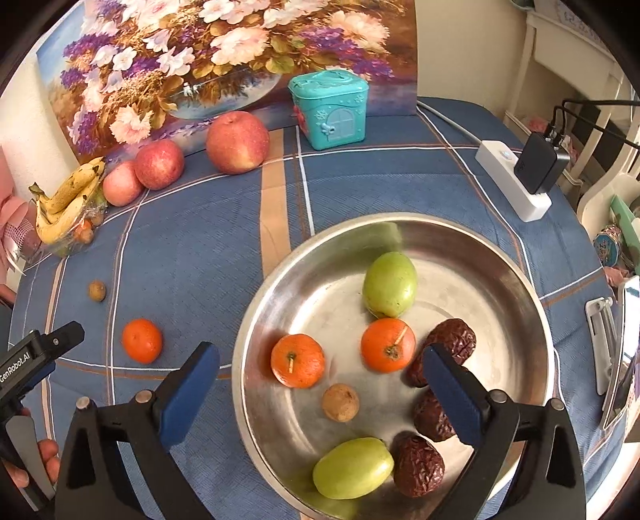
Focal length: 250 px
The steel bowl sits 18.3 cm from the camera.
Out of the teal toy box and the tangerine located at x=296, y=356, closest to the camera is the tangerine.
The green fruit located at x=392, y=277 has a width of 3.6 cm.
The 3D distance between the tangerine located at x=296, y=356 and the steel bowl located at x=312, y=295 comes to 5.3 cm.
